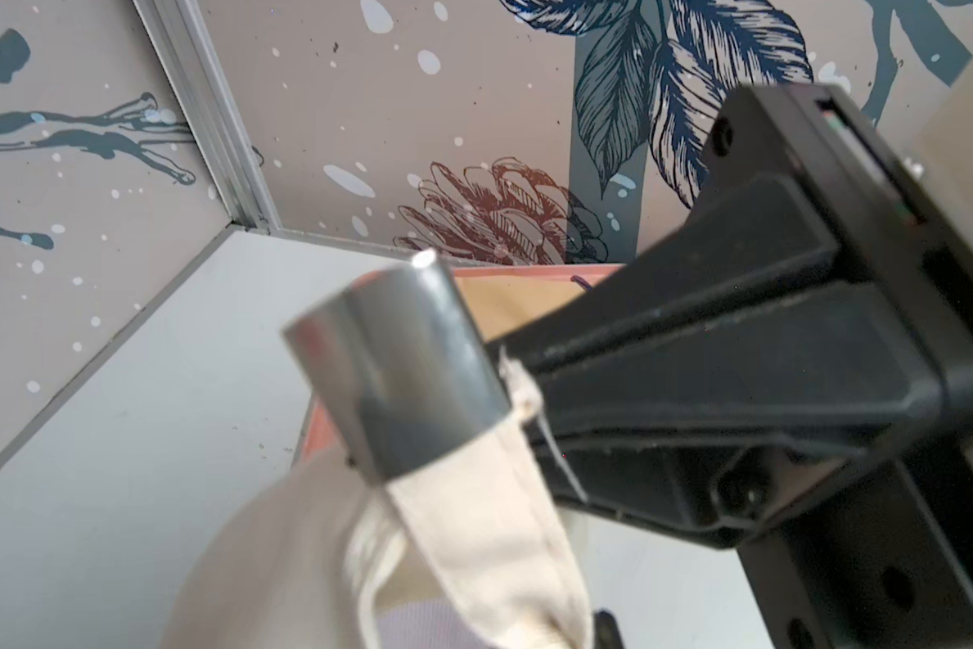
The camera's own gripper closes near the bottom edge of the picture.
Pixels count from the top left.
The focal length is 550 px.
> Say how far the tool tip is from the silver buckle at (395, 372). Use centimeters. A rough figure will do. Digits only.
6
